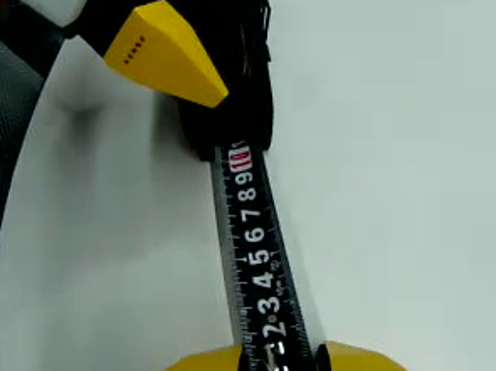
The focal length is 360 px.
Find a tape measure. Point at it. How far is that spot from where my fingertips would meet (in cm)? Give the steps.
Where the fingertips would meet: pixel (297, 340), depth ~ 12.5 cm
Tape measure: pixel (264, 304), depth ~ 12.4 cm
Ahead = object depth - fingertip depth = 12.4 - 12.5 = -0.1 cm
Right of the fingertips ~ -1.2 cm
Down from the fingertips ~ -1.5 cm
Distance = sqrt(ahead**2 + right**2 + down**2) = sqrt((-0.1)**2 + (-1.2)**2 + (-1.5)**2) = 1.9 cm
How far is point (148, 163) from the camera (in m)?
0.181
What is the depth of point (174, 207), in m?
0.165
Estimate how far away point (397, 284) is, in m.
0.138
